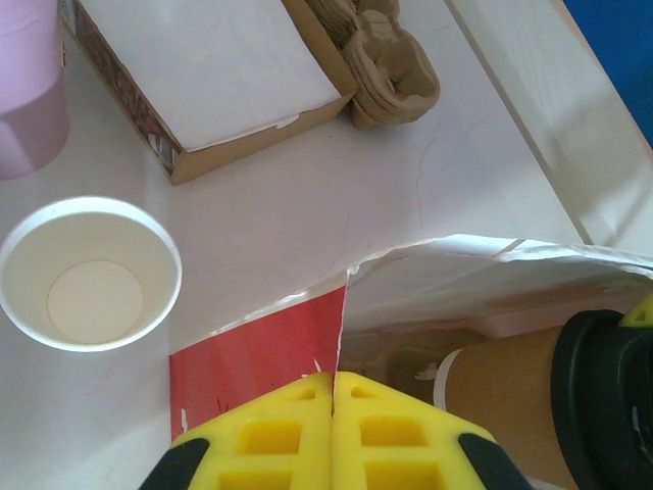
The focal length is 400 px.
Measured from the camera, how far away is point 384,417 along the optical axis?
7.1cm

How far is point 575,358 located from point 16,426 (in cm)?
31.6

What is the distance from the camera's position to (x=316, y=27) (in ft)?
1.398

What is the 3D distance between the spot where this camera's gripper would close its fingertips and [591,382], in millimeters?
124

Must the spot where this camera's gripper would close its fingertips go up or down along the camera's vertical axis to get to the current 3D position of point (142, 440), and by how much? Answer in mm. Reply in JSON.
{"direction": "down", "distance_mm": 102}

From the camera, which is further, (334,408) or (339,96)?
(339,96)

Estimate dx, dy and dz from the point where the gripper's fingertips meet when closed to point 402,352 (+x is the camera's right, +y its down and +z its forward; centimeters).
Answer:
(5.8, 5.1, 22.6)

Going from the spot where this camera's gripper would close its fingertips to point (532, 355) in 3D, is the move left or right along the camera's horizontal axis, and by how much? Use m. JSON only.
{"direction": "right", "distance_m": 0.094}

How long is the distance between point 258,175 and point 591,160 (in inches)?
22.43

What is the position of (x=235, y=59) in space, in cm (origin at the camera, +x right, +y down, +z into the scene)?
(-9.0, -18.0, 38.8)

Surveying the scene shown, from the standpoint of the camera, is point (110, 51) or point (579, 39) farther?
point (579, 39)

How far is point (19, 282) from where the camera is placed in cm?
21.9

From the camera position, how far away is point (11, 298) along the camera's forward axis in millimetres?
202

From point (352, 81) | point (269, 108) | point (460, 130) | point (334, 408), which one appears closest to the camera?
point (334, 408)

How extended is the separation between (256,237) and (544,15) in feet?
1.985

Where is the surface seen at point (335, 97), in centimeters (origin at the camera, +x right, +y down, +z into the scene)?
(0.9, -15.9, 43.3)

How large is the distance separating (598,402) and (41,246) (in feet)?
0.954

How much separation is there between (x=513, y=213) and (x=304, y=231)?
348 mm

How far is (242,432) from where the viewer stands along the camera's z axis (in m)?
0.067

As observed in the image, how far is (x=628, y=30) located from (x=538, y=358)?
620 millimetres

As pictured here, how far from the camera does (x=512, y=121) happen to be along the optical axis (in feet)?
2.193

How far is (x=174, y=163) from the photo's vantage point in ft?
1.064

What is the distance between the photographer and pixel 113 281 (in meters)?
0.301

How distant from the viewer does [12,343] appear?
0.261 m

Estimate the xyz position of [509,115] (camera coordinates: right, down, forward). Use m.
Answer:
(0.306, -0.216, 0.669)

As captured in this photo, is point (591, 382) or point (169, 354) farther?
point (169, 354)

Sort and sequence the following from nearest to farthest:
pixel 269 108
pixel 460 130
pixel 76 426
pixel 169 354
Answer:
pixel 76 426 → pixel 169 354 → pixel 269 108 → pixel 460 130
